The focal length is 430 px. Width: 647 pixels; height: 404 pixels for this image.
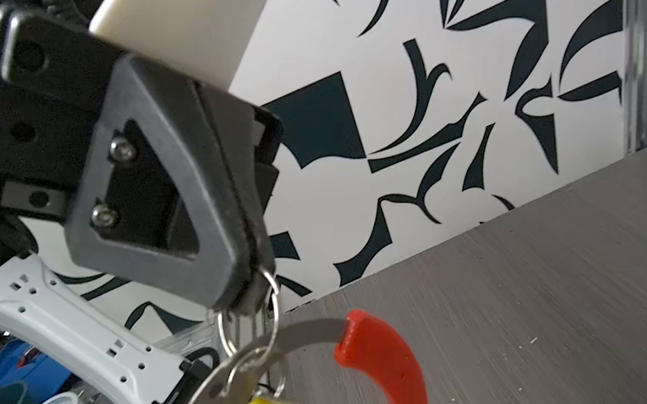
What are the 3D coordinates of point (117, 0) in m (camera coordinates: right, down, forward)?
(-0.067, -0.061, 0.153)

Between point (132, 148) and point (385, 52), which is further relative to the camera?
point (385, 52)

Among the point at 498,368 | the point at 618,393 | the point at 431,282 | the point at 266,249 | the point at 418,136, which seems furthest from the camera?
the point at 418,136

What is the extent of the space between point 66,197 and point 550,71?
0.751m

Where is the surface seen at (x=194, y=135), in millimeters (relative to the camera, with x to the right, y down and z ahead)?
(-36, -17, 128)

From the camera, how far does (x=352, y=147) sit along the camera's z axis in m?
0.706

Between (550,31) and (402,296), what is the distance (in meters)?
0.456

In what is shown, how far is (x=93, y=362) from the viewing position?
0.408 meters

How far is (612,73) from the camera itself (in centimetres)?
73.0

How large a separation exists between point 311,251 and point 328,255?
3.2 centimetres

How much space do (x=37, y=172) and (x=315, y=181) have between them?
1.886ft

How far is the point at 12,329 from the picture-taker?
40.7 cm

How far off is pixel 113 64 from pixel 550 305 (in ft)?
1.788

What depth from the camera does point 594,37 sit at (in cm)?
70.3

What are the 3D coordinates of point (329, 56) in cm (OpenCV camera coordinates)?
(1.0, -19.3, 64.8)

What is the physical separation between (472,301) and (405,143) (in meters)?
0.268

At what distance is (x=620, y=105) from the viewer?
755 millimetres

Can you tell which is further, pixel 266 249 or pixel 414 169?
pixel 414 169

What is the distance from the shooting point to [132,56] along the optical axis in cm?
13.9

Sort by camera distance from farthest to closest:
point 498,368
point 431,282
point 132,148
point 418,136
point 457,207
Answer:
point 457,207, point 418,136, point 431,282, point 498,368, point 132,148

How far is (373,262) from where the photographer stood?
0.790 m

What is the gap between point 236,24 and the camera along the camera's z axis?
173mm

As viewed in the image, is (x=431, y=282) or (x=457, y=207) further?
(x=457, y=207)
